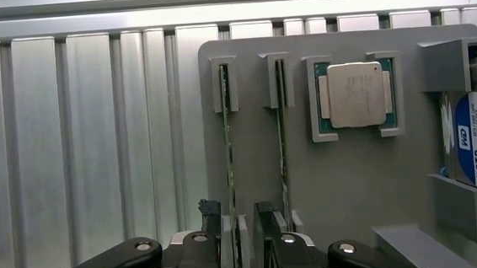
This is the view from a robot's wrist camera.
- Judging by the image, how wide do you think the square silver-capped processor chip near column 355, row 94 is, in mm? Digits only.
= 39
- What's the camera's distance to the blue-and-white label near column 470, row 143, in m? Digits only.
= 0.207
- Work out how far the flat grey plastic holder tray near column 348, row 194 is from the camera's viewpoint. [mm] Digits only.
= 234
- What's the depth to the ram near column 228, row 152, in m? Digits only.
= 0.218
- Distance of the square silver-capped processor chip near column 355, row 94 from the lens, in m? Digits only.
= 0.222
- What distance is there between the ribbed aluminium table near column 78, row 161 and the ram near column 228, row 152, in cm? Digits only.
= 10.9
